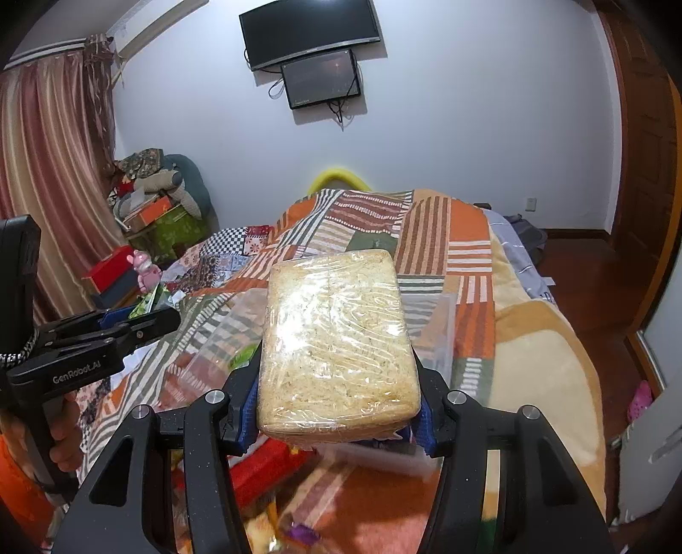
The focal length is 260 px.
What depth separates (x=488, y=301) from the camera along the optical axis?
1.244 ft

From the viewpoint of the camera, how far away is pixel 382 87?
1.11 meters

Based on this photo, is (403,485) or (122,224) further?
(122,224)

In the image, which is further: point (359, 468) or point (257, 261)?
point (257, 261)

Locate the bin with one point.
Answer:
(431,324)

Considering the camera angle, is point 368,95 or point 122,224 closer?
point 368,95

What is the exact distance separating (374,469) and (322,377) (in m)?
0.17

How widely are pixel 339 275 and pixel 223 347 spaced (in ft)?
0.99

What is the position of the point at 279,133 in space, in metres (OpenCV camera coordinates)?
(-0.312, -0.877, 1.345)

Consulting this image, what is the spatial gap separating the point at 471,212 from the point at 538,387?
20.17 inches

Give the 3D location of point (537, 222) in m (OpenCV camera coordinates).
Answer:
(1.402, -0.412, 1.369)

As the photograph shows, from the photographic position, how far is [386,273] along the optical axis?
106 millimetres

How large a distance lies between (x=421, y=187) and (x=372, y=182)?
29.5 cm

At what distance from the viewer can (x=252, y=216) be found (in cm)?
169.8

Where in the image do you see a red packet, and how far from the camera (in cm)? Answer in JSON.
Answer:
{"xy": [264, 465], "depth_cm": 15.9}

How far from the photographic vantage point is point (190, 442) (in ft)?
0.17

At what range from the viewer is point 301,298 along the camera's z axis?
4.04 inches

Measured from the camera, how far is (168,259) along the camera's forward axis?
1.36m

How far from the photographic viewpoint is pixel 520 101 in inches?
37.20
